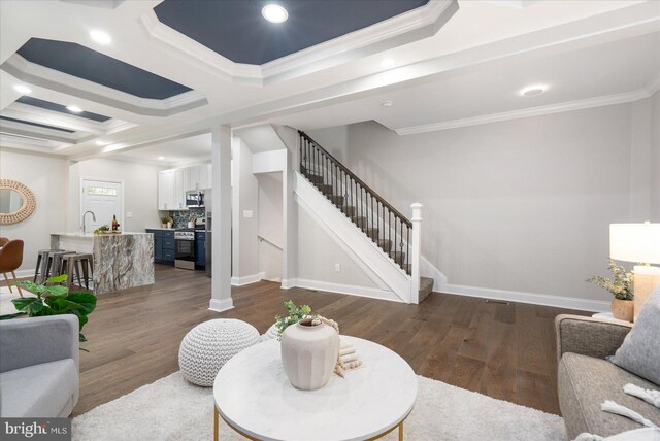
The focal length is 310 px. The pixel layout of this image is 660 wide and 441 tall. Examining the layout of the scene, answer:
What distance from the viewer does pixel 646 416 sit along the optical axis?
115 centimetres

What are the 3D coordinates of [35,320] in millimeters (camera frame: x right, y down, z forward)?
(-1566, 535, 1627)

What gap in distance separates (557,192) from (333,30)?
12.3ft

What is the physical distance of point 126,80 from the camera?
3490 mm

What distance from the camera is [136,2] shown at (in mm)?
1986

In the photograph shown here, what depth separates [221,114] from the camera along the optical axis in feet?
13.2

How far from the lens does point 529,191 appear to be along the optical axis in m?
4.42

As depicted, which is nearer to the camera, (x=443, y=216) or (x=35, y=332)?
(x=35, y=332)

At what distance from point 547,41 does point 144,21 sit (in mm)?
2953

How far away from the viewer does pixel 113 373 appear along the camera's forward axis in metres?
2.37

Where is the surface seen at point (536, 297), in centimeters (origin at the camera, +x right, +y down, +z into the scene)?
(293, 109, 434)

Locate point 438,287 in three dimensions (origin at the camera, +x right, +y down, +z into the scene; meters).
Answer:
(1.80, 1.12, 5.05)

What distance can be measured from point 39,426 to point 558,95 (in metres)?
5.33

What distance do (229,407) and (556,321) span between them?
1.90 metres

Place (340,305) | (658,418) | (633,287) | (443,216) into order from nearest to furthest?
(658,418)
(633,287)
(340,305)
(443,216)

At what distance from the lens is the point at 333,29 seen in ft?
8.27

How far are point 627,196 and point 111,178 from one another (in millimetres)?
9731

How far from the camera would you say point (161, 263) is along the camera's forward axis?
7719mm

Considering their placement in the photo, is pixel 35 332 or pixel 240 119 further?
pixel 240 119

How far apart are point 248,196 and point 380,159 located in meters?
2.50

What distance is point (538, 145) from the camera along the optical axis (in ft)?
14.3

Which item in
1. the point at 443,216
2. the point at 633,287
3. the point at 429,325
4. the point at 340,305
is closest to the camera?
the point at 633,287
